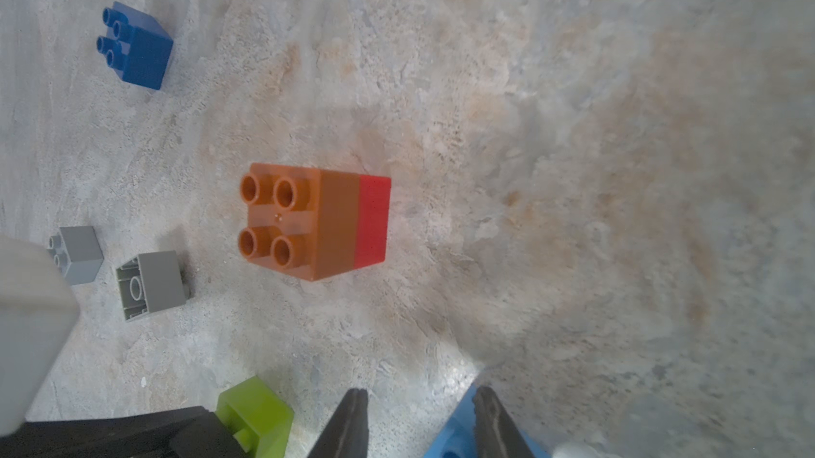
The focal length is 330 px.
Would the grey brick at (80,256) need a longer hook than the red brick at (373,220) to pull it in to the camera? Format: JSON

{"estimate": "yes"}

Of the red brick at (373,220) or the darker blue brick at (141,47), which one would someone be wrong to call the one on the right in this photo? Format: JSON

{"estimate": "the darker blue brick"}

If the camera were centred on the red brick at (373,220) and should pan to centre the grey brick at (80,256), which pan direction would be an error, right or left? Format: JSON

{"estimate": "right"}

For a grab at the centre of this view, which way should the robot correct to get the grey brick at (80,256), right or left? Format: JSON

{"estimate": "left"}

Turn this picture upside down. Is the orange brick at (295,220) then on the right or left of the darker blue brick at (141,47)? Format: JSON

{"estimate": "left"}

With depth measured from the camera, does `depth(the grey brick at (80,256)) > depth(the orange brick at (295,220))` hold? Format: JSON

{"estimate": "yes"}

